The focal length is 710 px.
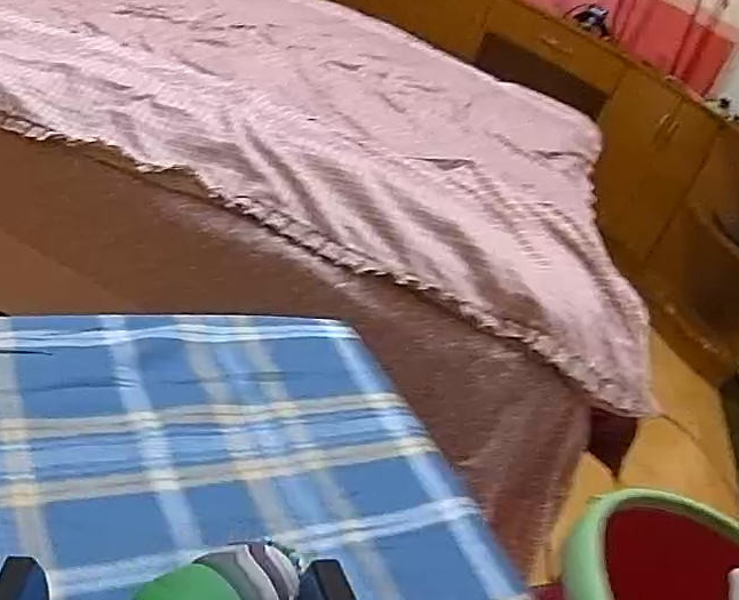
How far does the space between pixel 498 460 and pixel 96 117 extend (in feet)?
2.168

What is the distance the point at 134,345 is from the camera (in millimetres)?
373

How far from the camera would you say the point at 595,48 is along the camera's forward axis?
279.0cm

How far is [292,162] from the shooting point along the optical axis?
85.8 cm

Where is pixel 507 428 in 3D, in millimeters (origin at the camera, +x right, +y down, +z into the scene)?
(163, 142, 799)

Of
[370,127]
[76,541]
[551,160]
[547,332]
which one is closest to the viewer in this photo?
[76,541]

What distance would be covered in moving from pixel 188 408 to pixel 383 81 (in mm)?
1209

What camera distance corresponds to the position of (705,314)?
2.482m

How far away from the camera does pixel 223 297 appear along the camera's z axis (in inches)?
32.52

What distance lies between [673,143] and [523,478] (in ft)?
7.529

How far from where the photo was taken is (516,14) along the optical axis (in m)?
2.843

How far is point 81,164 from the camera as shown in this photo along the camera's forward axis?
82.1 cm

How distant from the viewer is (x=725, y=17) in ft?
9.185

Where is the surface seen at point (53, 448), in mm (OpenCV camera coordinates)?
(-143, 67, 292)

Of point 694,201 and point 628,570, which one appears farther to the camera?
point 694,201

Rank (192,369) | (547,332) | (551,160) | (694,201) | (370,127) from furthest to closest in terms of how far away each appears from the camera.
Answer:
(694,201), (551,160), (370,127), (547,332), (192,369)

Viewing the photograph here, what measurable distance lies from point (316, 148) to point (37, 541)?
2.337 feet

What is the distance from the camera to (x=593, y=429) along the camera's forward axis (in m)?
0.866

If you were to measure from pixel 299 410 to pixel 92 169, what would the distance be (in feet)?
1.876

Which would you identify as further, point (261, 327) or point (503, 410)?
point (503, 410)

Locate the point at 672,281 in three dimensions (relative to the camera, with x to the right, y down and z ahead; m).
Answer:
(1.195, -0.103, 2.580)

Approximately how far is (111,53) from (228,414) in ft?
2.682

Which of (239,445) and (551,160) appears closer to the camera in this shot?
(239,445)
